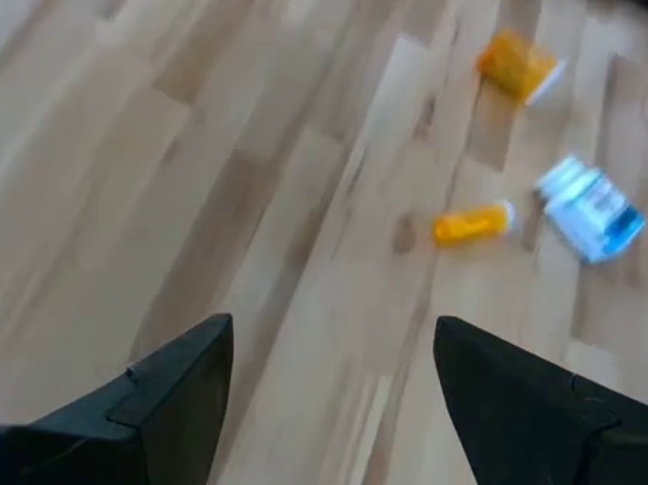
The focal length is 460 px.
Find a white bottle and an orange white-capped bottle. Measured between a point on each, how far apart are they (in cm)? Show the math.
White bottle: at (592, 212), depth: about 36.8 cm
Orange white-capped bottle: at (488, 219), depth: about 36.7 cm
Offset across the image: about 8.5 cm
Depth offset = 36.8 - 36.7 = 0.1 cm
Total distance = sqrt(offset across the image^2 + depth offset^2) = sqrt(8.5^2 + 0.1^2) = 8.5 cm
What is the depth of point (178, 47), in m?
0.379
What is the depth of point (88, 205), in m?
0.323
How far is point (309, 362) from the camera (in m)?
0.321
